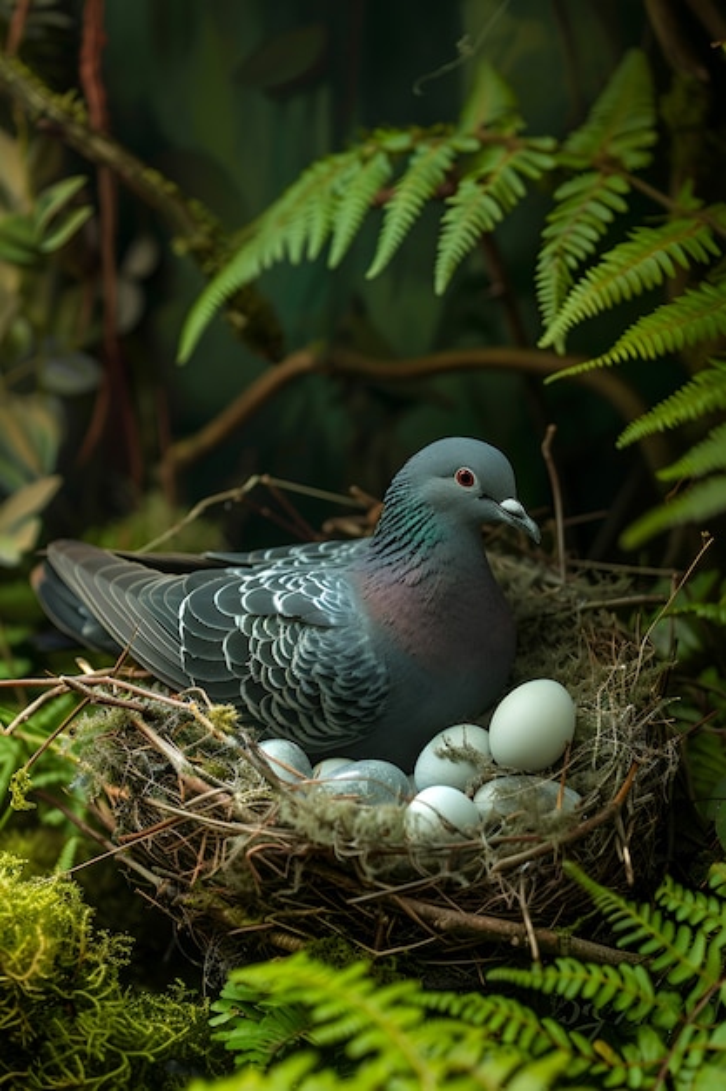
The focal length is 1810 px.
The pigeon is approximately 92mm in width.
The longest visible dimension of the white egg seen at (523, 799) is 42mm.
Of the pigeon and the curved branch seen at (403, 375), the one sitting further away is the curved branch.
